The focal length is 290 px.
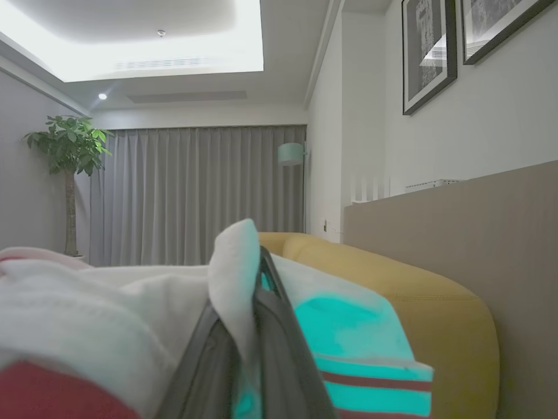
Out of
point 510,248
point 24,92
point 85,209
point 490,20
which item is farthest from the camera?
point 85,209

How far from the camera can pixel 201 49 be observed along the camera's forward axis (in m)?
3.059

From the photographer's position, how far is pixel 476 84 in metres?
1.113

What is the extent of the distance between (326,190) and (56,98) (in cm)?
337.7

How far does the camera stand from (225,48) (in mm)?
3058

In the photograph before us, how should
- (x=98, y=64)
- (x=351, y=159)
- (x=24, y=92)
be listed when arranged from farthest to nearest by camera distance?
(x=98, y=64), (x=24, y=92), (x=351, y=159)

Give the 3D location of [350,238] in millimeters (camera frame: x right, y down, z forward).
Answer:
(411, 173, 1705)

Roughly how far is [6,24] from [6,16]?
0.290 ft

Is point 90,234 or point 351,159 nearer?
point 351,159

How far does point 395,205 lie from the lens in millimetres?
1114

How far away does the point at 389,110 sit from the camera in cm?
193.4

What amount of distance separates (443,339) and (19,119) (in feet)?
12.679

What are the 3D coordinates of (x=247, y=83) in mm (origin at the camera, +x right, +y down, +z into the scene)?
(-371, -1466, 3442)

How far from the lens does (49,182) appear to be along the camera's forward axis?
10.075 ft

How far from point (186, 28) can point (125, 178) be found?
216.8 centimetres

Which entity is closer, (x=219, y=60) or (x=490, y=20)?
(x=490, y=20)

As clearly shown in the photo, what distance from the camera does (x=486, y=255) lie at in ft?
2.071

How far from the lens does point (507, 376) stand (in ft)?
1.761

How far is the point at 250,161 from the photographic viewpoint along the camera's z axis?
3968 mm

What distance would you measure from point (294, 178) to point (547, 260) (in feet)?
11.528

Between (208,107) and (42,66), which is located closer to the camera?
(42,66)

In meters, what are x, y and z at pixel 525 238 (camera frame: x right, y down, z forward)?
(0.436, 0.052, 0.542)

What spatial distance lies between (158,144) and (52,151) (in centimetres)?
131.4
